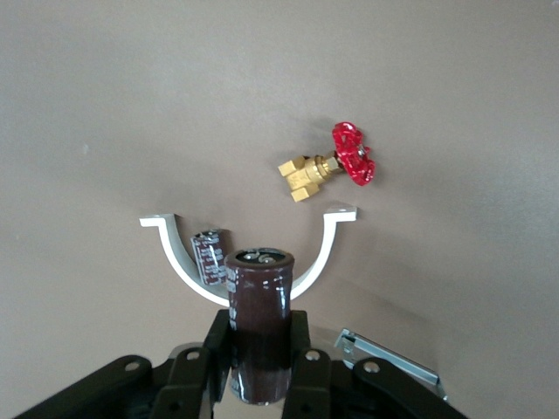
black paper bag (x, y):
no black paper bag in view
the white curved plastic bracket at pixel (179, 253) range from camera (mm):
326
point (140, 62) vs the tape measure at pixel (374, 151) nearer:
tape measure not visible
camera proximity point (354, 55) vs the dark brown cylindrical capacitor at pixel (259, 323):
dark brown cylindrical capacitor at pixel (259, 323)
